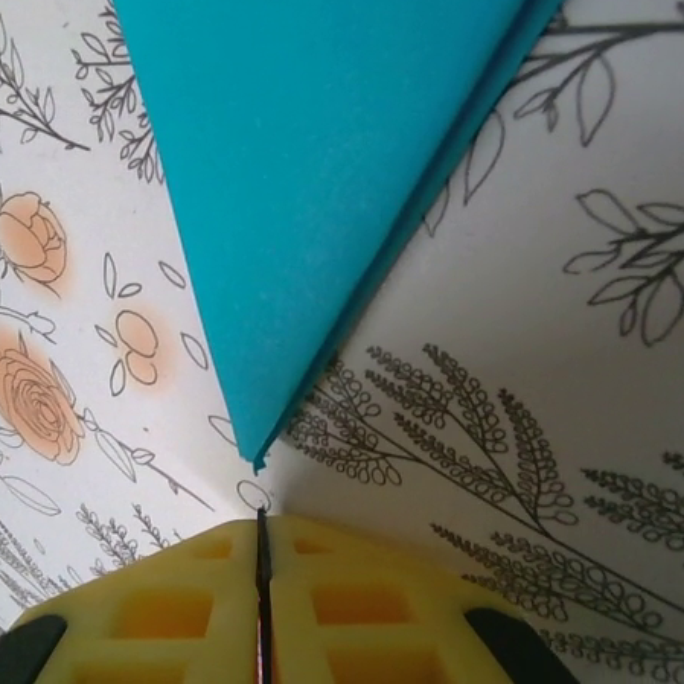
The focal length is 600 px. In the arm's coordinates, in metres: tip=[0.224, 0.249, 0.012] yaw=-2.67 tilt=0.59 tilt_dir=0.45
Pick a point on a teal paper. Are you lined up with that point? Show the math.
Teal paper: pixel (320, 86)
Where the gripper would land: (276, 528)
Error right in the image ≈ 0.008 m
Error up in the image ≈ 0.068 m
Image right, in the arm's axes = (cos(yaw), sin(yaw)) = (cos(-2.67), sin(-2.67)) = (-0.891, -0.454)
Image up, in the arm's axes = (-sin(yaw), cos(yaw)) = (0.454, -0.891)
Move = error right × image right + error up × image up = 0.008 × (-0.891, -0.454) + 0.068 × (0.454, -0.891) = (0.024, -0.064) m
New position = tip + move = (0.224, 0.249) + (0.024, -0.064) = (0.248, 0.185) m
Length of the move = √(0.024² + (-0.064)²) = 0.068 m
Lined up (within 0.02 m)? 0.068 ≥ 0.02, so no
